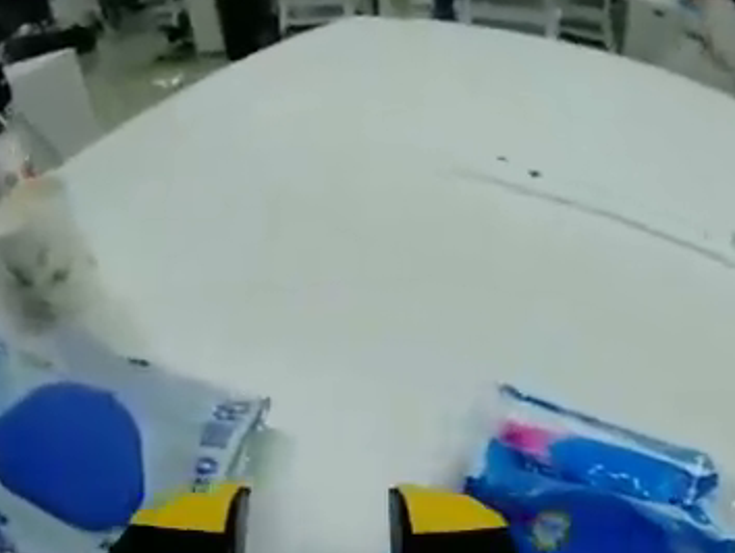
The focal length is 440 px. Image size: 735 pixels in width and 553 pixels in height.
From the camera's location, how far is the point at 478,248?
286 mm

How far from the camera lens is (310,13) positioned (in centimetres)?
243.6

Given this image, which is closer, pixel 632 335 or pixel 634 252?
pixel 632 335

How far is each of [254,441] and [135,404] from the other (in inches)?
2.52

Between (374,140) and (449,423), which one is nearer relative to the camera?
(449,423)

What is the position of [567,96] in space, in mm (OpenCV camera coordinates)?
(267, -229, 498)

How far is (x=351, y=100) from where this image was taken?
0.487m

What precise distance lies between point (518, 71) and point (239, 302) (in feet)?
1.748

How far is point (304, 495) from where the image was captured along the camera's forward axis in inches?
6.80

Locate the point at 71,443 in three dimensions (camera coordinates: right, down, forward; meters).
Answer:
(-0.146, 0.086, 0.174)

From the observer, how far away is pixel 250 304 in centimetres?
25.7

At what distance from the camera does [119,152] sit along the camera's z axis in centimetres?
44.3

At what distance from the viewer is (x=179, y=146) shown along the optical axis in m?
0.433

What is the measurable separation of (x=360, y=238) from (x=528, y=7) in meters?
2.220

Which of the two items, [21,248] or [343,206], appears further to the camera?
[343,206]

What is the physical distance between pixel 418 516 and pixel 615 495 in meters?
0.105

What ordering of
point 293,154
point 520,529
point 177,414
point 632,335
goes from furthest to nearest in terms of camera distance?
point 293,154 → point 632,335 → point 177,414 → point 520,529

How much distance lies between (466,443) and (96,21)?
4.817 metres

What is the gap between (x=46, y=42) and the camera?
3.048 m

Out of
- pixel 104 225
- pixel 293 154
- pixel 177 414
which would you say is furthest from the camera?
pixel 293 154

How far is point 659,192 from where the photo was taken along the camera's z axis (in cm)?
33.6

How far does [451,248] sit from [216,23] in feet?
11.529

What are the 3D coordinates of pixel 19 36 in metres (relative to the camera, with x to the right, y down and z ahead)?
(-3.352, -2.464, 2.868)
